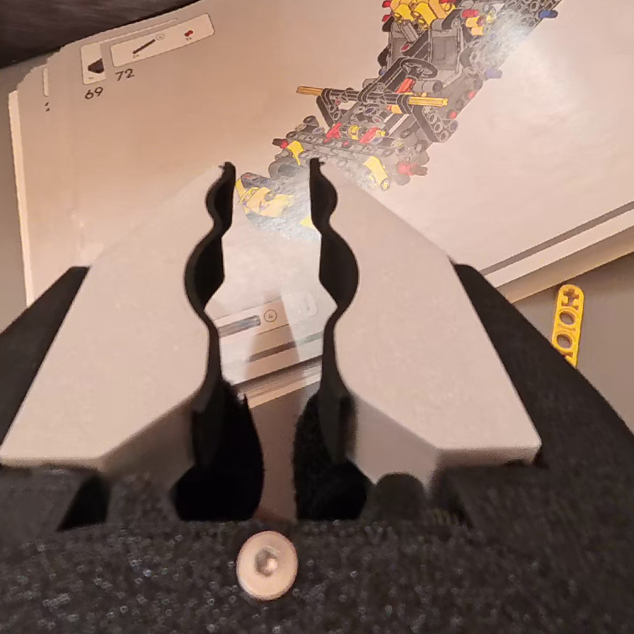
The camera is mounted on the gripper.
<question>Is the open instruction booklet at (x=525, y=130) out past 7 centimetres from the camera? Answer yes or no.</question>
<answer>yes</answer>
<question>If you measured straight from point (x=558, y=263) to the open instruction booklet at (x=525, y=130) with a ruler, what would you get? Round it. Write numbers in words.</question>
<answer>five centimetres</answer>
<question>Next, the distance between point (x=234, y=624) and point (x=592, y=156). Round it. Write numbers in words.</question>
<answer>seventeen centimetres</answer>
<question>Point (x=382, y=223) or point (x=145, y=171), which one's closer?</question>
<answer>point (x=382, y=223)</answer>
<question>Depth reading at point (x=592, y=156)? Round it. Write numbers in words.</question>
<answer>seventeen centimetres</answer>
